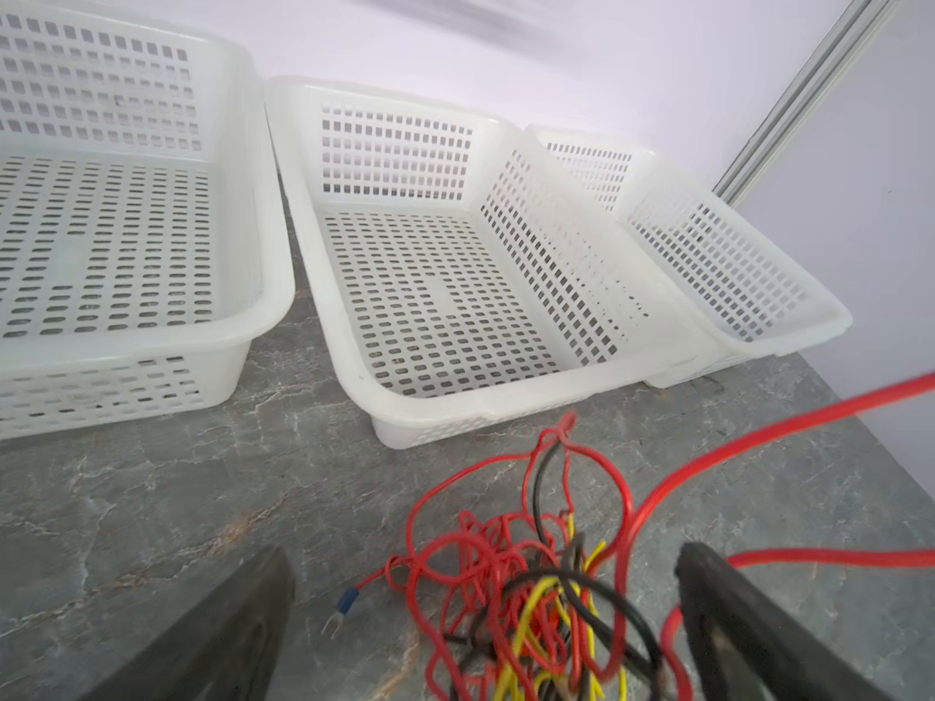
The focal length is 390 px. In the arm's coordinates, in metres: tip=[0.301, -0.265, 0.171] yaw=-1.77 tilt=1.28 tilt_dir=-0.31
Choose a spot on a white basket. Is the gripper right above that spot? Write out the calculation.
White basket: at (97, 225)
Going straight down, the gripper lands at: (374, 681)
Gap right in the picture ~ -0.259 m
Gap up in the picture ~ 0.254 m
Picture right, in the arm's axes = (cos(yaw), sin(yaw)) = (cos(-1.77), sin(-1.77)) = (-0.198, -0.980)
Picture up, in the arm's axes = (-sin(yaw), cos(yaw)) = (0.980, -0.198)
Move = gap right * picture right + gap up * picture up = -0.259 * (-0.198, -0.980) + 0.254 * (0.980, -0.198) = (0.300, 0.204) m
New position = tip + move = (0.301, -0.265) + (0.300, 0.204) = (0.601, -0.061) m
Length of the move = sqrt(0.300**2 + 0.204**2) = 0.363 m
Lined up (within 0.02 m)? 0.363 >= 0.02, so no
